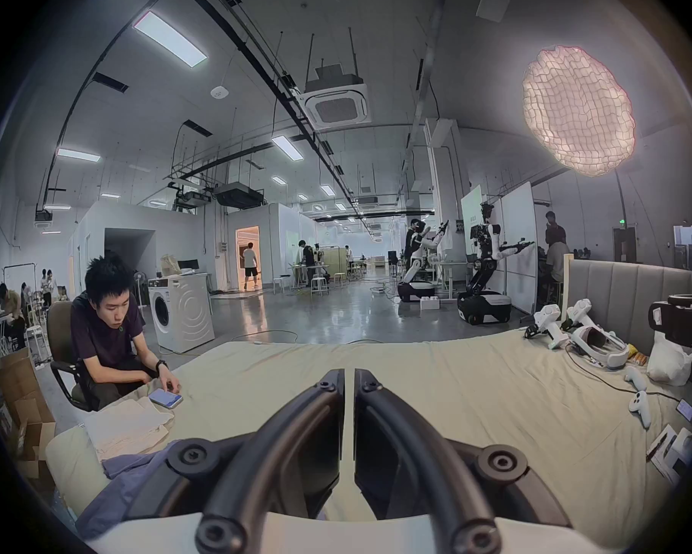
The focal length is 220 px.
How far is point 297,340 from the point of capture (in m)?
2.358

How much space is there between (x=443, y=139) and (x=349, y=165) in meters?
3.895

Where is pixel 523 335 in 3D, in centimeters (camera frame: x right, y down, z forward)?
(85.8, 28.4, 78.6)

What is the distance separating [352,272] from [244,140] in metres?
5.070

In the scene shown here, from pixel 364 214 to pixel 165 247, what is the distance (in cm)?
656.0

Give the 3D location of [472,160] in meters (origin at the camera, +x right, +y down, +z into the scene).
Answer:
(4.051, -3.805, 5.517)

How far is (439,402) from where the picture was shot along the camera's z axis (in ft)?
1.602

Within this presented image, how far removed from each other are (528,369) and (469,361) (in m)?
0.229

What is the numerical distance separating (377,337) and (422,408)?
1.895m

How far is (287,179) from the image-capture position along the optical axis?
7.166 meters

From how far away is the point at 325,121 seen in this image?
2997mm

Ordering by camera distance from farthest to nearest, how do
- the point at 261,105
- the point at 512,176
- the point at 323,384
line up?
the point at 512,176 > the point at 261,105 > the point at 323,384

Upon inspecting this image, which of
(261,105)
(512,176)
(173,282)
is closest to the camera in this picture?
(173,282)

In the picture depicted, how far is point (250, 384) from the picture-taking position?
25.04 inches

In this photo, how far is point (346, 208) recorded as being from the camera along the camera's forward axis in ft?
24.150

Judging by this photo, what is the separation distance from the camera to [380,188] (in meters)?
7.444

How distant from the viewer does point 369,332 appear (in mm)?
2533

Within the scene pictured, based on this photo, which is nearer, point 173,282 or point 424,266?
point 173,282

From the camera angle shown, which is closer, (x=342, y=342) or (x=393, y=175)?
(x=342, y=342)

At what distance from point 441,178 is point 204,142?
22.672 feet

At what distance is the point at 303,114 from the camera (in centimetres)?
331.2

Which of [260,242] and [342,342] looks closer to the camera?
[342,342]

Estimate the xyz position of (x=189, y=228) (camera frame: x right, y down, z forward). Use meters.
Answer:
(-5.333, -1.671, 5.988)
